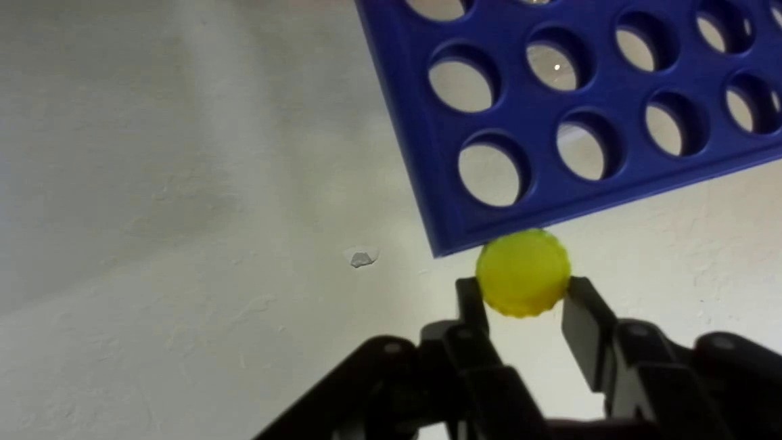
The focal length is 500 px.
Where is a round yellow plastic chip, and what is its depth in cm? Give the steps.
Location: (521, 268)
Endpoints: (511, 234), (537, 314)
Span in the image = √((537 − 511)² + (314 − 234)²) = 84 px
Real span ≈ 2.8 cm
Distance = focal length × real span ÷ span in the image = 500 × 2.8 ÷ 84 = 16.7 cm
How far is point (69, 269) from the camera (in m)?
0.255
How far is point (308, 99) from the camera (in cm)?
30.5
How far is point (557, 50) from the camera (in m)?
0.173
